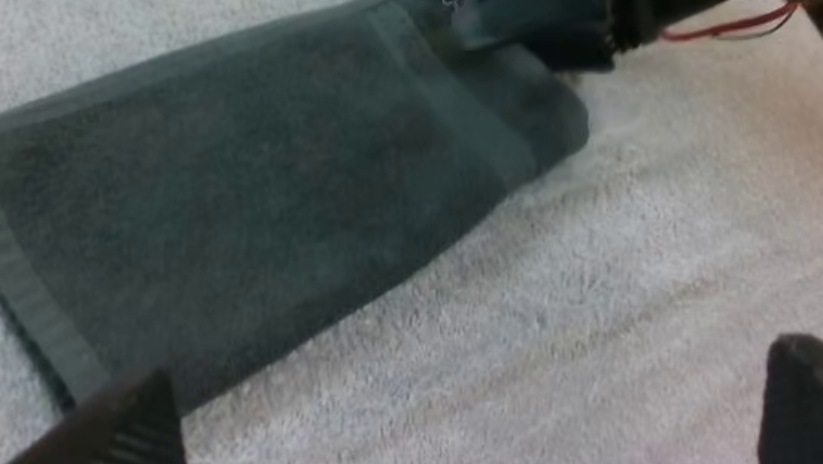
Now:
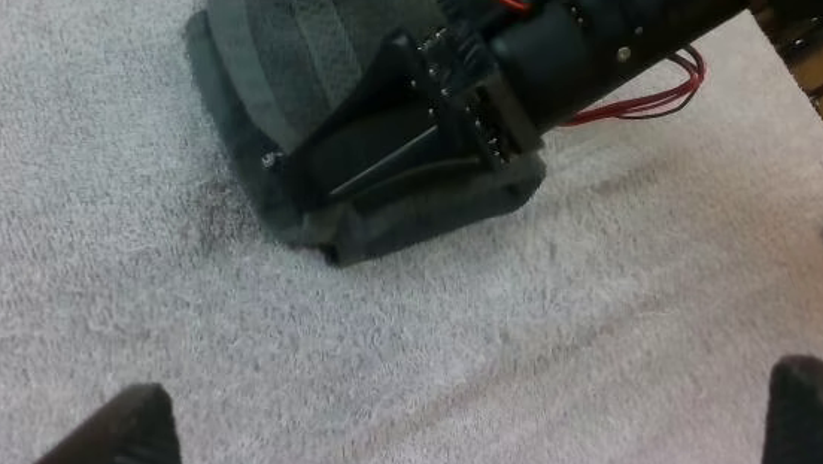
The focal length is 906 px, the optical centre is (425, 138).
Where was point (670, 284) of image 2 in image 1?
[710, 272]
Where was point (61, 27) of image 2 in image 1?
[108, 9]
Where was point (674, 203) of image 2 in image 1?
[716, 191]
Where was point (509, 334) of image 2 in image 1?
[546, 320]
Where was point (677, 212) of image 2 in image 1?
[719, 200]
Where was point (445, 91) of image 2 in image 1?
moved
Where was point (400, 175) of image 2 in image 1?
moved
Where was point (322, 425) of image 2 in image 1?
[361, 405]
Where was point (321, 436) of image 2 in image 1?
[359, 416]
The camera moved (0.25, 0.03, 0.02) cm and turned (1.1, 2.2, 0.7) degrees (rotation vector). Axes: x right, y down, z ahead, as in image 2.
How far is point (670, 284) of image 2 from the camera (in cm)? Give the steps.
Match in image 1: (710, 272)
Lens distortion: small
With the camera's turn undone = (710, 272) rotated by (-1.1, -2.2, -0.7) degrees = (675, 285)
Shift in x = 675 - 670 = 5 px, too small to triangulate
Estimated depth ≈ 49.5 cm
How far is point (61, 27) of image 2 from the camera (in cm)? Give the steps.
Match in image 1: (108, 9)
Lens distortion: small
With the camera's turn undone = (108, 9) rotated by (-1.1, -2.2, -0.7) degrees = (68, 29)
Shift in x = 68 - 61 = 7 px, too small to triangulate
Estimated depth ≈ 40.8 cm
